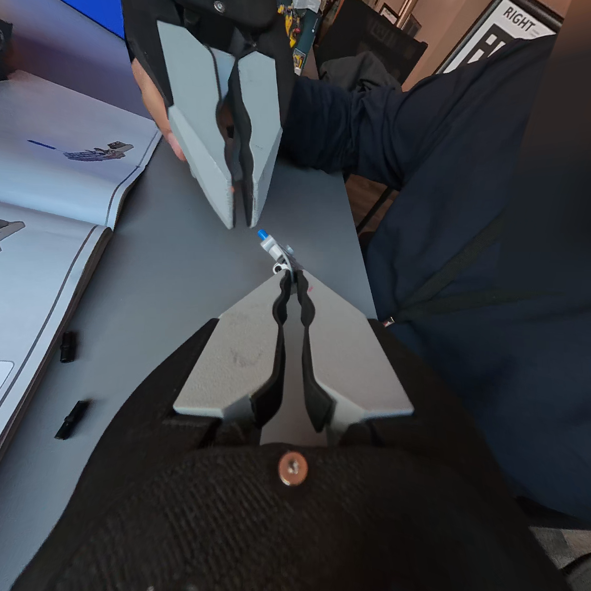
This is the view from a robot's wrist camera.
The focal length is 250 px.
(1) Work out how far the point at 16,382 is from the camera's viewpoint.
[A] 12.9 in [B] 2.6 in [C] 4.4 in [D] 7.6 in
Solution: C
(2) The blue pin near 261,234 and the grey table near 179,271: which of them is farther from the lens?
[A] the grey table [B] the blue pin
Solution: A
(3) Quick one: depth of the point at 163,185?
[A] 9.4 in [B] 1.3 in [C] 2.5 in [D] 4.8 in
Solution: A
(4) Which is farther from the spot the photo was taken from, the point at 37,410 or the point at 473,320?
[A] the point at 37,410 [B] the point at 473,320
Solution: B
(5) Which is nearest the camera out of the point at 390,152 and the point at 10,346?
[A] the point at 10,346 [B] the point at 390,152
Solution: A
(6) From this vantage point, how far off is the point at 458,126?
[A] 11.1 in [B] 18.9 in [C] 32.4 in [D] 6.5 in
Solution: A
